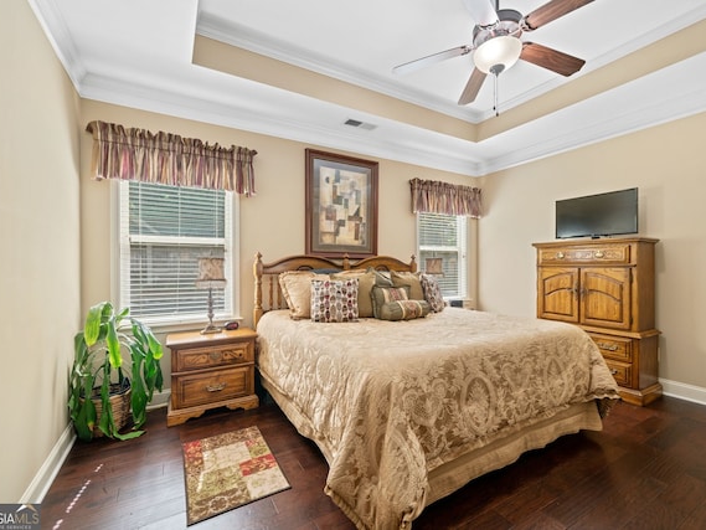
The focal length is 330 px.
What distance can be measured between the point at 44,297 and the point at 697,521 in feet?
11.9

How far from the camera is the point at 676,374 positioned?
3.13 metres

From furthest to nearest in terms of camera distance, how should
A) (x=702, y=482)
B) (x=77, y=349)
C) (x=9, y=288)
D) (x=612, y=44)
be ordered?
(x=612, y=44) → (x=77, y=349) → (x=702, y=482) → (x=9, y=288)

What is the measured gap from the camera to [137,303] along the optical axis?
2.96 meters

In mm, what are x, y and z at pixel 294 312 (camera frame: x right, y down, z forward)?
(-524, 426, 3012)

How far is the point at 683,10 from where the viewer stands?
2.44 m

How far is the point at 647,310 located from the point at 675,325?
304mm

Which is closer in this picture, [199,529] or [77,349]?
[199,529]

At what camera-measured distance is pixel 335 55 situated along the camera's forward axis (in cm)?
302

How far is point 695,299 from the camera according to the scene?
3.03 meters

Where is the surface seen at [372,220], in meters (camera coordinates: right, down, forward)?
(0.25, -0.56, 4.16)

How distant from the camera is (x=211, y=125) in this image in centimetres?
324

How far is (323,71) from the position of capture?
317 cm

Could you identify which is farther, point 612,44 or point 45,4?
point 612,44

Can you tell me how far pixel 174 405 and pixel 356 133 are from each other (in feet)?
10.8

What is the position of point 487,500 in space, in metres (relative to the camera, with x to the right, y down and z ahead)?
(0.70, 1.23, 1.73)

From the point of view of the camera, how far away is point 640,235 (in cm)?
340

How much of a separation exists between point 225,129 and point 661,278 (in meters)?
4.58

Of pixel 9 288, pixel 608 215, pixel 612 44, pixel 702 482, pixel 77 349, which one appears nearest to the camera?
pixel 9 288

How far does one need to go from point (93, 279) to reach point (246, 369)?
1.45m

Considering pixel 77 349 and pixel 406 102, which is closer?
pixel 77 349

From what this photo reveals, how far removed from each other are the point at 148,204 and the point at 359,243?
221 cm

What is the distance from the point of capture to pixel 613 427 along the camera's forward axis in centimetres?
251
